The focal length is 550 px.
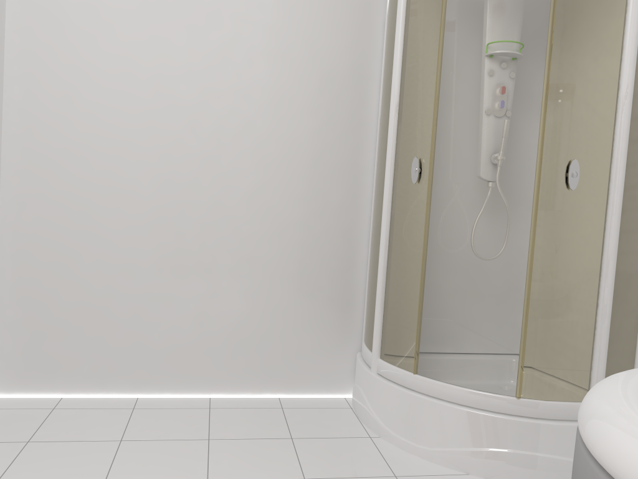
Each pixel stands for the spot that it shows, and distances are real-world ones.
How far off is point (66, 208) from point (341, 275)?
1.31m

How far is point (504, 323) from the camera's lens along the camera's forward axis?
2898mm

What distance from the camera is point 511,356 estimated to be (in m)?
2.89

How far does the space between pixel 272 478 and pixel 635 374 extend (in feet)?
4.13

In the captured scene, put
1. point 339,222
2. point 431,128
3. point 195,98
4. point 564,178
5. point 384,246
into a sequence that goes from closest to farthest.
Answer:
point 564,178
point 431,128
point 384,246
point 195,98
point 339,222

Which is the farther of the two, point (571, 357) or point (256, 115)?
point (256, 115)

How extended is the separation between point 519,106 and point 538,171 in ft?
3.31

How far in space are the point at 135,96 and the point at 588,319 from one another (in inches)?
82.5

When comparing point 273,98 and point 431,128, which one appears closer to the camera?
point 431,128

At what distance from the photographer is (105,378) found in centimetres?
257

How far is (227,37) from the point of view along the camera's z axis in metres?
2.56

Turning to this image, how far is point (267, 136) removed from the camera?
263 cm

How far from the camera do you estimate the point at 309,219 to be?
2.69 m

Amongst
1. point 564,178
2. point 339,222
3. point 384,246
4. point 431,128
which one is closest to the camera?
point 564,178

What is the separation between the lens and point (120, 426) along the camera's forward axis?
226 cm

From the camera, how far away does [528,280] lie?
1976mm

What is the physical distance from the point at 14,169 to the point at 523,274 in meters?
2.51

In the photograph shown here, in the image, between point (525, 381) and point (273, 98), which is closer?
point (525, 381)

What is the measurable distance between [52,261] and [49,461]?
918 mm

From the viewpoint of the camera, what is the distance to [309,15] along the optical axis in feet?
8.60

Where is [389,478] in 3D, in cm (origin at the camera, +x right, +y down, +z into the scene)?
(25, 85, 198)

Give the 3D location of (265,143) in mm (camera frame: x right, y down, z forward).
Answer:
(-256, -455, 2629)

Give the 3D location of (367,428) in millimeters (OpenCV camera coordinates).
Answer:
(213, 824, 2409)
